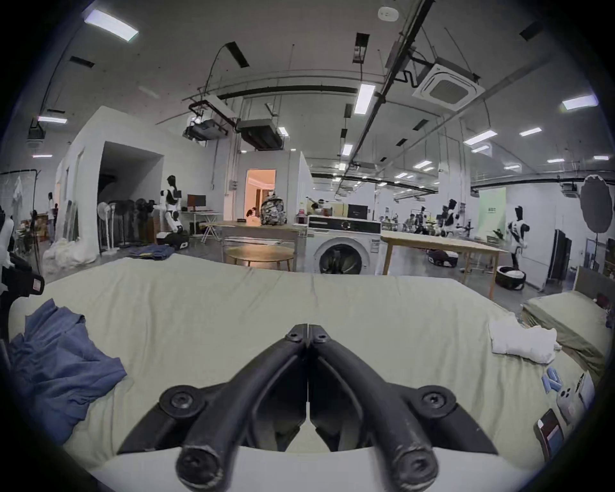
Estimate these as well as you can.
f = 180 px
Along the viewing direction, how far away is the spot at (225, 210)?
582.1 centimeters.
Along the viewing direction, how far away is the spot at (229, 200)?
596.3 centimeters.
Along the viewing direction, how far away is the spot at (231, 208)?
611.6 centimeters.
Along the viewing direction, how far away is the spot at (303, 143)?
782.3 centimeters.
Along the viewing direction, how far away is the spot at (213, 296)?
56.0 centimeters.
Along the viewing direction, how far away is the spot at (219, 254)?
322.9 centimeters.
